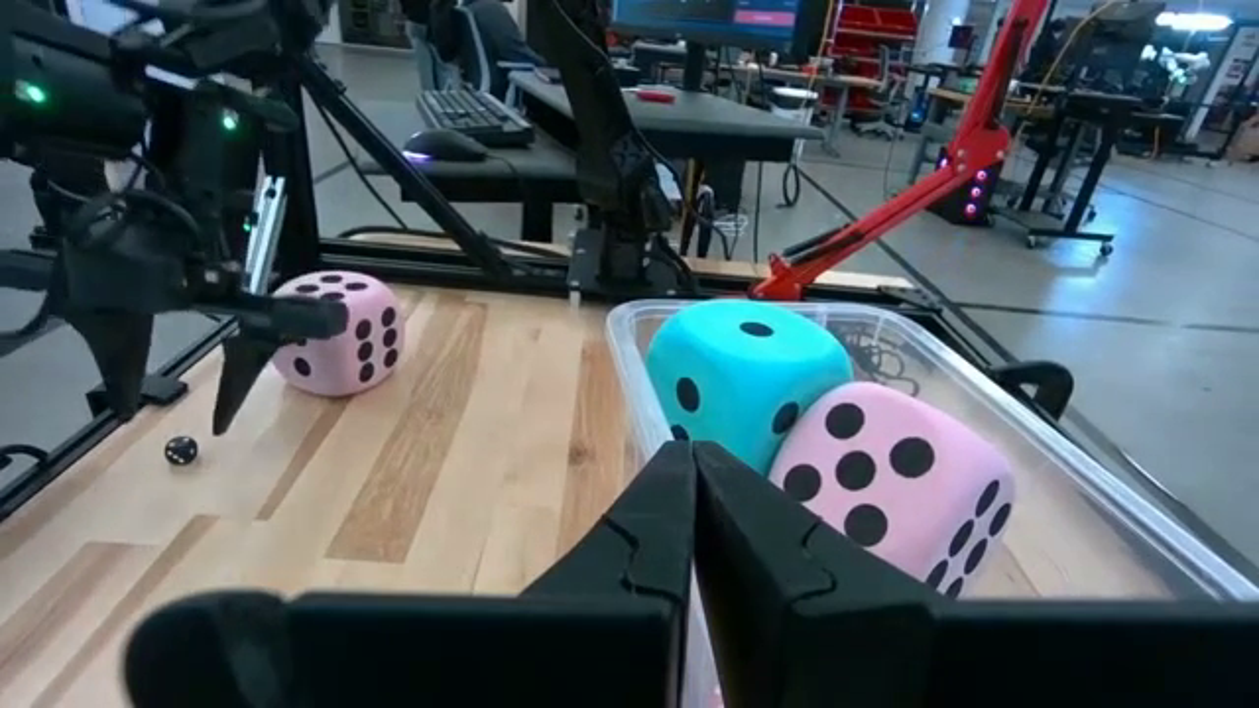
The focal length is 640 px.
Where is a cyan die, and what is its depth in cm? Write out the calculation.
Position in the image: (744, 360)
Opposite edges: (674, 314), (794, 422)
Size in pixels = √((794 − 674)² + (422 − 314)²) = 161 px
Physical size ≈ 7.9 cm
Depth = focal length × physical size ÷ size in pixels = 640 × 7.9 ÷ 161 = 31.4 cm
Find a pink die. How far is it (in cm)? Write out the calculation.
Position in the image: (886, 465)
Opposite edges: (802, 419), (997, 536)
Size in pixels = √((997 − 802)² + (536 − 419)²) = 227 px
Physical size ≈ 9.5 cm
Depth = focal length × physical size ÷ size in pixels = 640 × 9.5 ÷ 227 = 26.8 cm
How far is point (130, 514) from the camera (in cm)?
38.0
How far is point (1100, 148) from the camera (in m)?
3.794
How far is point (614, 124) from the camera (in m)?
0.624
